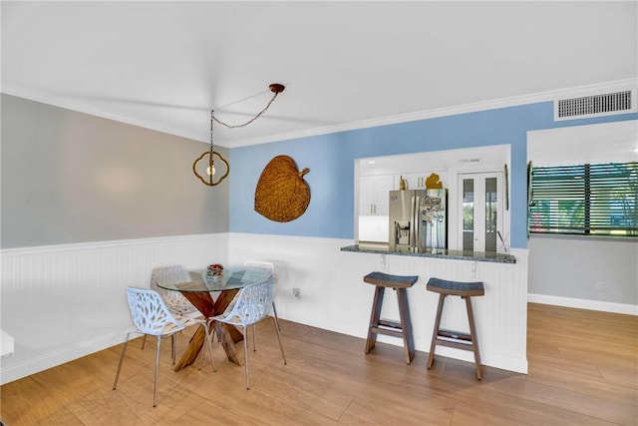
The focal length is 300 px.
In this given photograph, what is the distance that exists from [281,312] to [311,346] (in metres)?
0.93

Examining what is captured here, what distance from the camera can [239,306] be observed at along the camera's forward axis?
242 centimetres

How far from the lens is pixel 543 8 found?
1.48 m

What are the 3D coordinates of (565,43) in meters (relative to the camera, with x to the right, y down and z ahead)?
(1.44, -0.99, 1.77)

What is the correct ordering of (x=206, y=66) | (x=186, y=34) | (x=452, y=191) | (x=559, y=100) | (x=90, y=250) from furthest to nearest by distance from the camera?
(x=452, y=191), (x=90, y=250), (x=559, y=100), (x=206, y=66), (x=186, y=34)

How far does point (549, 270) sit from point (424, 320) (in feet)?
8.91

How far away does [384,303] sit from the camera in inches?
126

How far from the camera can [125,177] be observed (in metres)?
3.18

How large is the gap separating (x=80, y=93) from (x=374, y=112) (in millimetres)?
2591

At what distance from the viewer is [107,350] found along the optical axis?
9.78 ft

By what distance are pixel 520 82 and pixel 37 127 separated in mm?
3902

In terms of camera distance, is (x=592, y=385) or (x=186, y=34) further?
(x=592, y=385)

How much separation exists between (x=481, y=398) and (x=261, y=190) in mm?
3151

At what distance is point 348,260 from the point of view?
11.1ft

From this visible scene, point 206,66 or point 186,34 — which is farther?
point 206,66

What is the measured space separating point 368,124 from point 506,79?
1340 mm

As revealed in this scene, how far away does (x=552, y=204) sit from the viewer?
4.57 m

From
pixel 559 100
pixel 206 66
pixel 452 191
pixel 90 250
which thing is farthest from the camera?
pixel 452 191

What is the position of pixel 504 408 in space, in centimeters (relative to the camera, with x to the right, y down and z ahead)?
(128, 134, 210)

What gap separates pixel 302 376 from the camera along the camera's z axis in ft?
8.22

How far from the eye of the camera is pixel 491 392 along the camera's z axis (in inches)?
89.8

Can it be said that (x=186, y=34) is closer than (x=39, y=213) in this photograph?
Yes

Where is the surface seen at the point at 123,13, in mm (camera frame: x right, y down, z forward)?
(-987, -1005, 1535)
